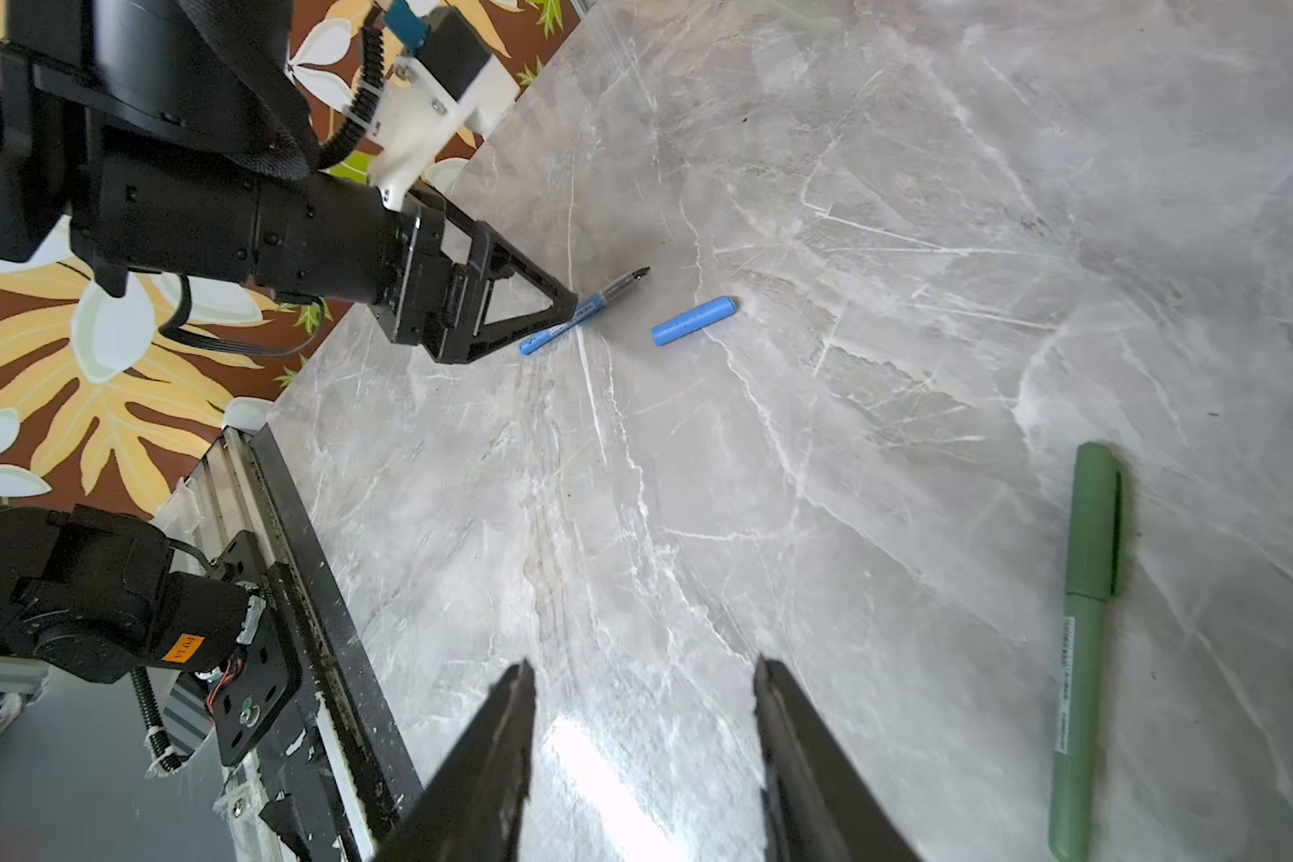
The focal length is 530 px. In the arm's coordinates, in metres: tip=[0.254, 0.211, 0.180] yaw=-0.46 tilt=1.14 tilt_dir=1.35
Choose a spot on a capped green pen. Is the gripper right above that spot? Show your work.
Capped green pen: at (1080, 655)
Spot straight below the gripper: (826, 743)
Error right in the image ≈ 0.094 m
Error up in the image ≈ 0.021 m
Image right, in the arm's axes = (cos(yaw), sin(yaw)) = (cos(-0.46), sin(-0.46)) = (0.896, -0.444)
Image up, in the arm's axes = (-sin(yaw), cos(yaw)) = (0.444, 0.896)
Move = error right × image right + error up × image up = 0.094 × (0.896, -0.444) + 0.021 × (0.444, 0.896) = (0.094, -0.023) m
New position = tip + move = (0.254, 0.211) + (0.094, -0.023) = (0.348, 0.188) m
Length of the move = √(0.094² + (-0.023)²) = 0.097 m
Lined up (within 0.02 m)? 0.097 ≥ 0.02, so no
